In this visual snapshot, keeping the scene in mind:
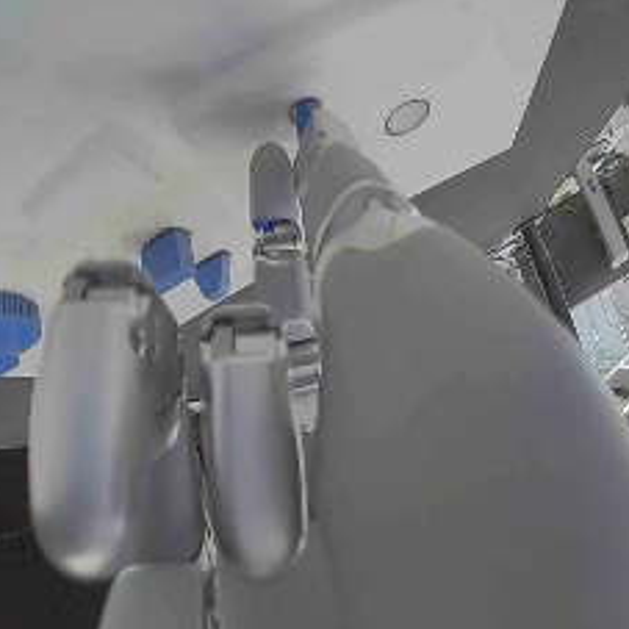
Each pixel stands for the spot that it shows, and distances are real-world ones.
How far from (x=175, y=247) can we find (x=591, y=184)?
1.321 metres

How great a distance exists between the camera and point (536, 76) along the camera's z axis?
0.164 metres

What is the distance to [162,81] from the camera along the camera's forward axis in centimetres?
10.4

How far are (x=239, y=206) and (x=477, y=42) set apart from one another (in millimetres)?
123

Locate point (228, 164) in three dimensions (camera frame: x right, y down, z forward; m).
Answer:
(-0.036, -0.047, 0.147)

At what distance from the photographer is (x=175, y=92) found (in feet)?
0.359

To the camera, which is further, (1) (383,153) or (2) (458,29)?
(1) (383,153)

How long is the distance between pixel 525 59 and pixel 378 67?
0.291 feet

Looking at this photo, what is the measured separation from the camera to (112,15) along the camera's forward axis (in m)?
0.079

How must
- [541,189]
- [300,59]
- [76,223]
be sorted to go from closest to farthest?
[300,59] → [76,223] → [541,189]

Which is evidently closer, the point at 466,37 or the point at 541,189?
the point at 466,37

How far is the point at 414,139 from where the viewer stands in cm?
17.9

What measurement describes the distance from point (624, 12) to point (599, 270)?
3.878ft

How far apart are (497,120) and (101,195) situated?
0.210m

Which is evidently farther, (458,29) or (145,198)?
(145,198)

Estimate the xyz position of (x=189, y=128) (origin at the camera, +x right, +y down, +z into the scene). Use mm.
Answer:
(-45, -50, 123)

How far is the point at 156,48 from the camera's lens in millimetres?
93

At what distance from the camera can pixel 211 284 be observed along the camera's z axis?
204 millimetres

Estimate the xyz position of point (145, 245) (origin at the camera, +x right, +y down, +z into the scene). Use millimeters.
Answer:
(-79, -24, 167)

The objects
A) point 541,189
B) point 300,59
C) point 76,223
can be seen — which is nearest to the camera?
point 300,59

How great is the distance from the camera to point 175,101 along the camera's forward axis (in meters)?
0.112

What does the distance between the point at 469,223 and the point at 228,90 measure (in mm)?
331

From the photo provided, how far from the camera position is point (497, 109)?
0.184m
